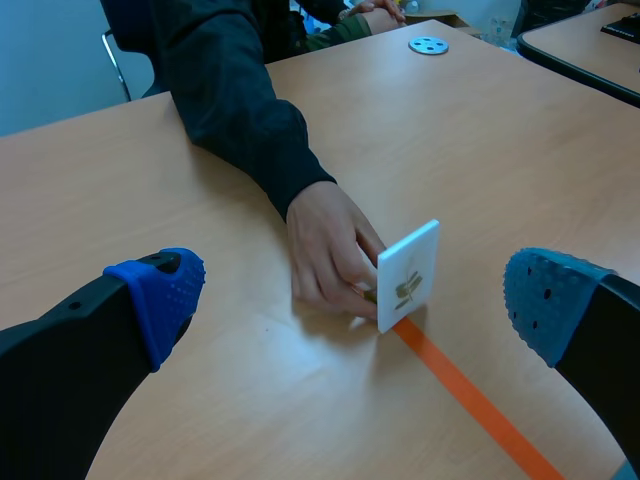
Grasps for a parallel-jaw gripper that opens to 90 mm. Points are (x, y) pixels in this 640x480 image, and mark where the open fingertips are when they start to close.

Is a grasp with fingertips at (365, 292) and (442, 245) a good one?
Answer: Yes

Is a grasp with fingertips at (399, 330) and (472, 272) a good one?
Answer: No

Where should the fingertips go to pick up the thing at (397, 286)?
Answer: [[375, 245], [440, 284]]

